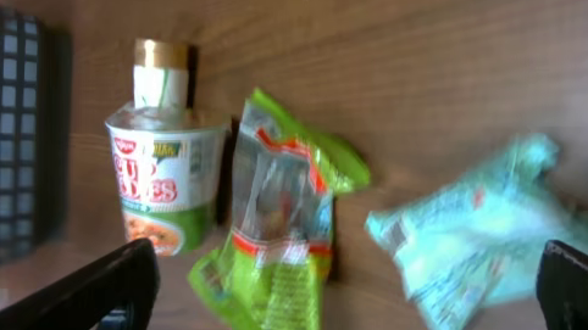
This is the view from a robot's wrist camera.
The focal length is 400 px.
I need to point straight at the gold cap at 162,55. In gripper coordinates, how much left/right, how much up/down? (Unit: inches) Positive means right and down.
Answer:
[-6.7, 1.1]
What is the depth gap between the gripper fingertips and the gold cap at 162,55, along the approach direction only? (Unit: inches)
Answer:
11.1
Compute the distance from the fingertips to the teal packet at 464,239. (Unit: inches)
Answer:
4.7
